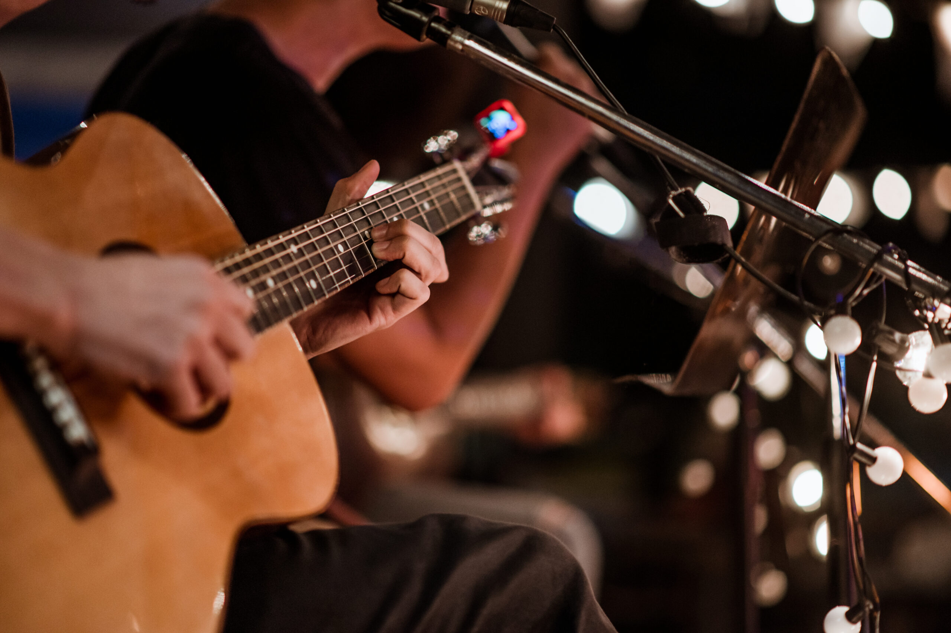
(1) What's the camera depth reading for the black t-shirt in cm? Roughly is fine. Leave out the unit.
Solution: 128
